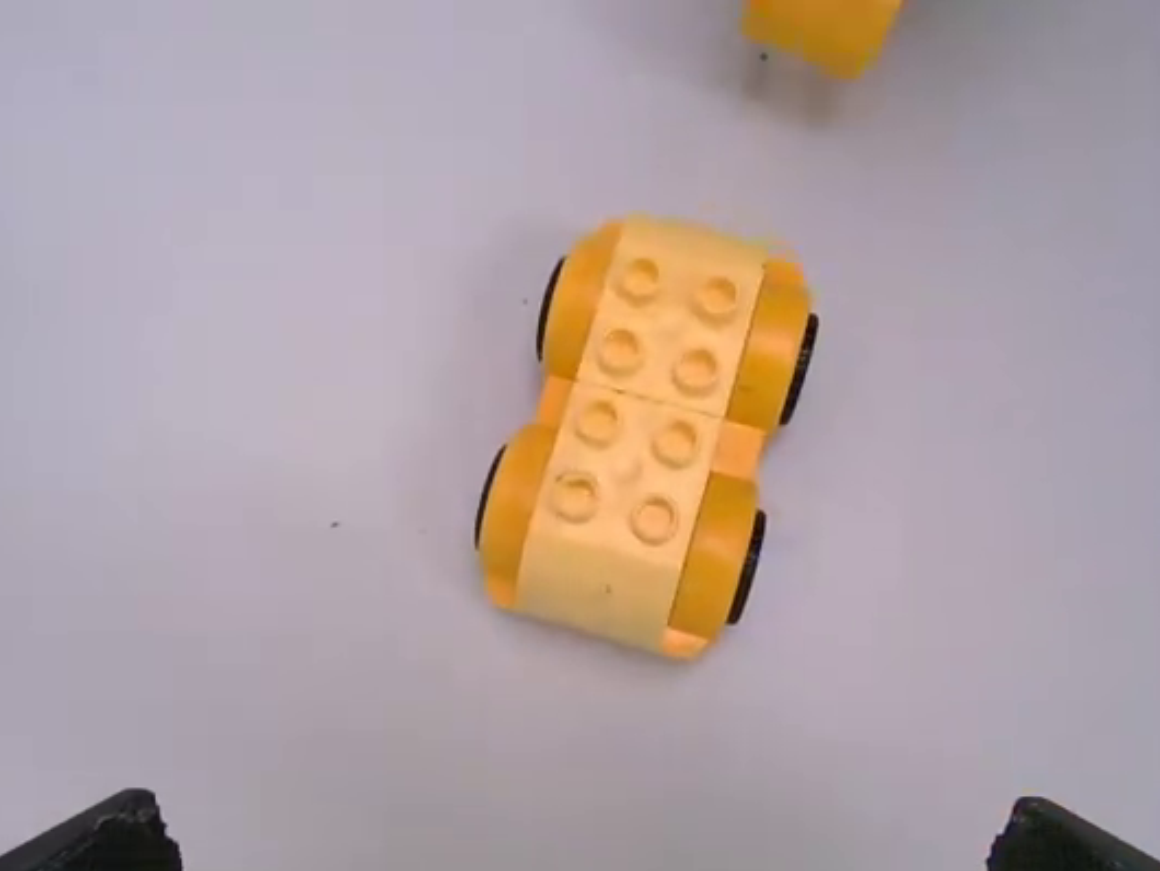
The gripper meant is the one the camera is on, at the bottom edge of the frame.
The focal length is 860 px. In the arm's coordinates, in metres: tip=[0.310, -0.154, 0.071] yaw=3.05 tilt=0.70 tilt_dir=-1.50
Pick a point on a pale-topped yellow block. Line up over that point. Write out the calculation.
Pale-topped yellow block: at (668, 338)
Spot straight below the gripper: (644, 788)
Error right in the picture ≈ 0.011 m
Error up in the picture ≈ 0.092 m
Picture right, in the arm's axes = (cos(yaw), sin(yaw)) = (cos(3.05), sin(3.05)) = (-0.996, 0.091)
Picture up, in the arm's axes = (-sin(yaw), cos(yaw)) = (-0.091, -0.996)
Move = error right × picture right + error up × picture up = 0.011 × (-0.996, 0.091) + 0.092 × (-0.091, -0.996) = (-0.019, -0.091) m
Goal = tip + move = (0.310, -0.154) + (-0.019, -0.091) = (0.291, -0.245) m
Distance to move = √((-0.019)² + (-0.091)²) = 0.093 m
Lined up before moving (within 0.02 m)? 0.093 ≥ 0.02, so no
